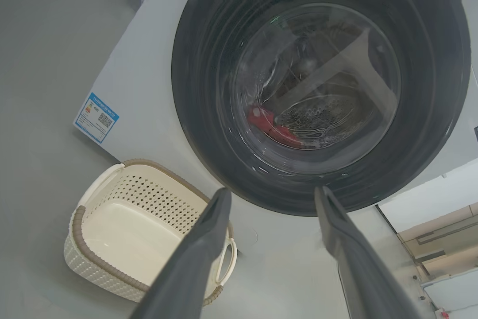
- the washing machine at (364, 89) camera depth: 36 cm
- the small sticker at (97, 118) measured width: 6 cm
